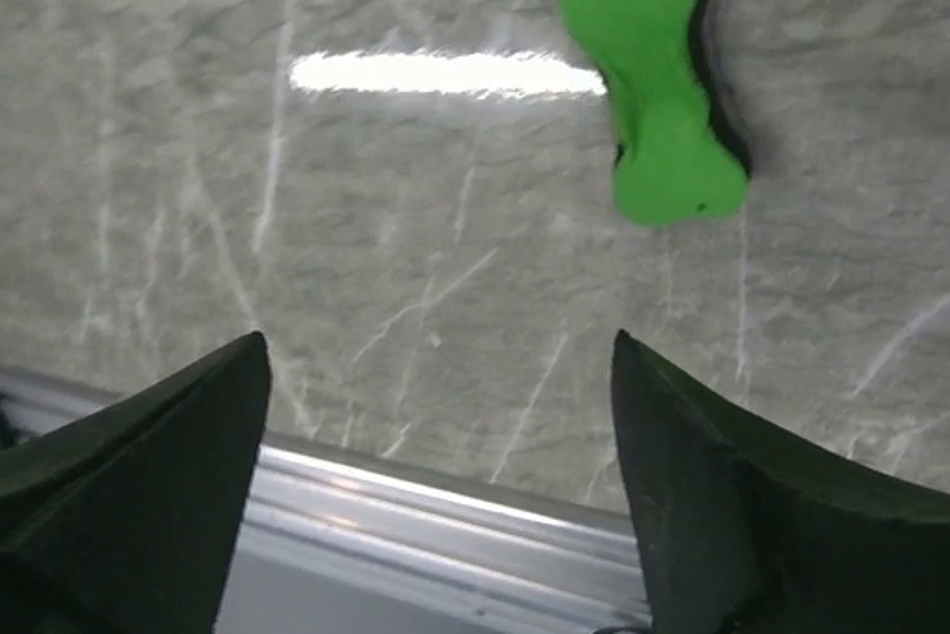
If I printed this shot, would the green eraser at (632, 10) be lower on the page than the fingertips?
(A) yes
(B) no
(B)
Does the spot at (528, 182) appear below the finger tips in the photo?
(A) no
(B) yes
(A)
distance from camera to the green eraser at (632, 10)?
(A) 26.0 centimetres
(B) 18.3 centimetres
(B)
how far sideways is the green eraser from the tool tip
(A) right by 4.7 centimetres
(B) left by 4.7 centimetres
(A)
